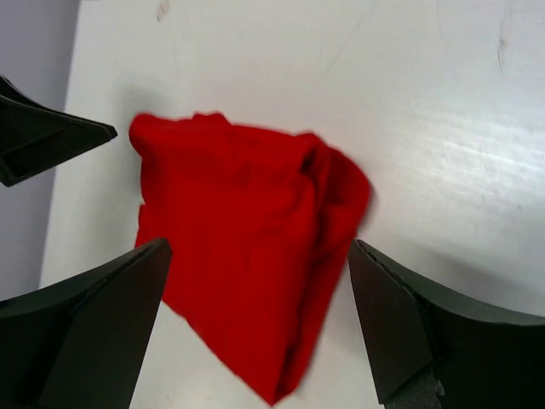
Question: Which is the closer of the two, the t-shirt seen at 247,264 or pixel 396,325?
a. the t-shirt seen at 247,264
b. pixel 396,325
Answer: b

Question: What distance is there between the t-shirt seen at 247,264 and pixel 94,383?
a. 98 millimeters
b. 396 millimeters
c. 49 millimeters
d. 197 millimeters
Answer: d

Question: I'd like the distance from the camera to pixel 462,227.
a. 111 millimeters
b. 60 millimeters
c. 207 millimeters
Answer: c

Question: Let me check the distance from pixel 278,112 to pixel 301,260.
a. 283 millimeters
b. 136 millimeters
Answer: b

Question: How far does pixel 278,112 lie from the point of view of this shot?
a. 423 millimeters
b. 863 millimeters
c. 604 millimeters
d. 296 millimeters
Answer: d

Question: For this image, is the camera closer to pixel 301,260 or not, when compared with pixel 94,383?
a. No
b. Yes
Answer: a

